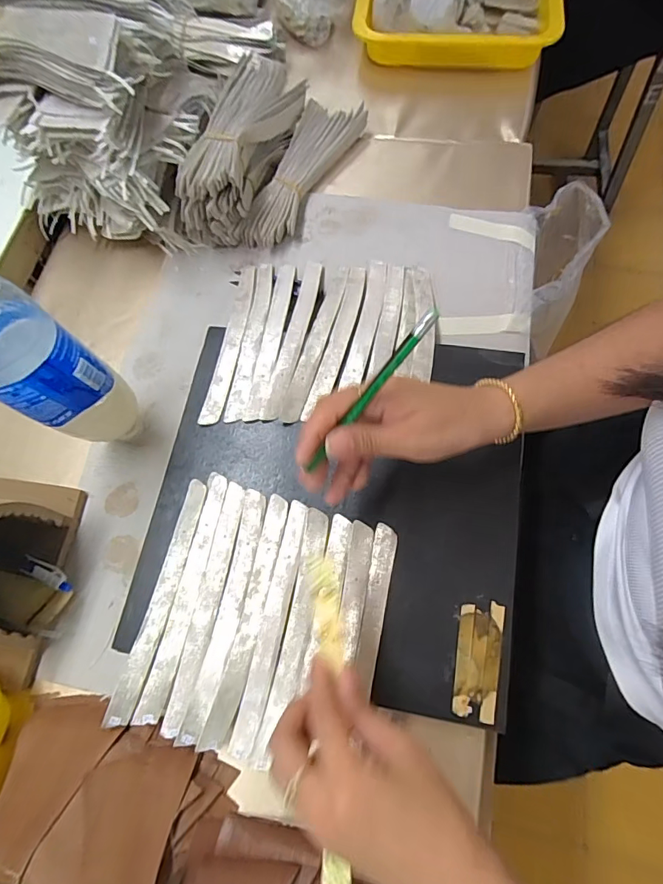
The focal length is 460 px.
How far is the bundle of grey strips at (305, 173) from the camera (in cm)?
52.9
